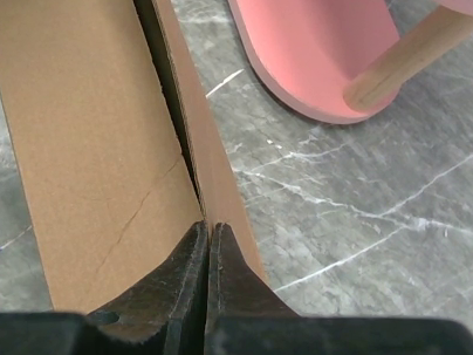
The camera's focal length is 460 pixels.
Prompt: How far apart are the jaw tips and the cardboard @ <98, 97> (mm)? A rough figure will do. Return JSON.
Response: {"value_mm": 74}

